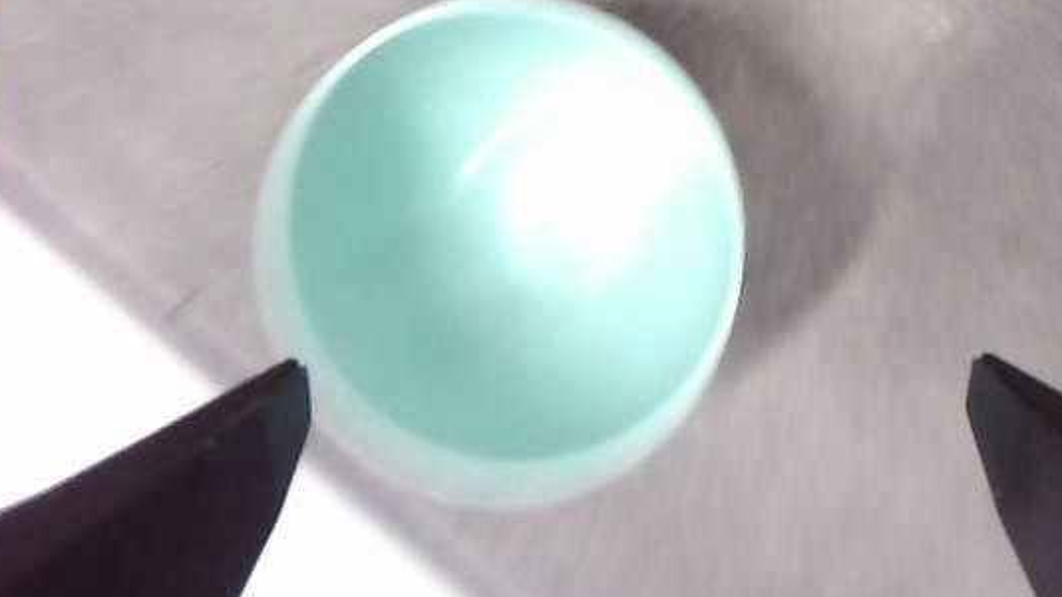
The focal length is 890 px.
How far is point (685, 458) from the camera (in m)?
0.26
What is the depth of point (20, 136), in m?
0.31
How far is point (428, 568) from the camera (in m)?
0.28
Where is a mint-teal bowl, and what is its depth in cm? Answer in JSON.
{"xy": [500, 233], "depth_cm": 26.3}
